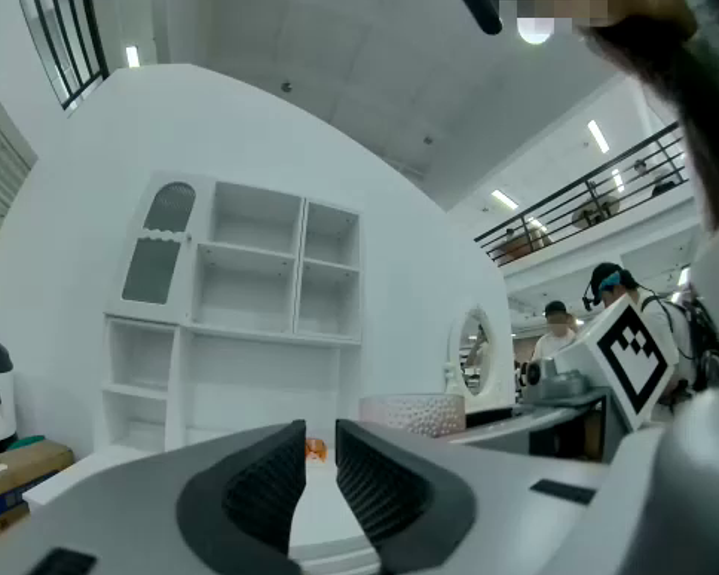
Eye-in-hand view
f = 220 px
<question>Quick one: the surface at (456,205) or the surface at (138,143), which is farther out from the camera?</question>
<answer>the surface at (456,205)</answer>
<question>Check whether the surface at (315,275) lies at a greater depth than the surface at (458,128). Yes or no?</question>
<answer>no</answer>
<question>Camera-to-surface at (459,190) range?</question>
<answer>4.81m</answer>
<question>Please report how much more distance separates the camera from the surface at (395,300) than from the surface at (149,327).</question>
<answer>0.76m</answer>
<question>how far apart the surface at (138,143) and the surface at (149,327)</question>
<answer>1.30m</answer>
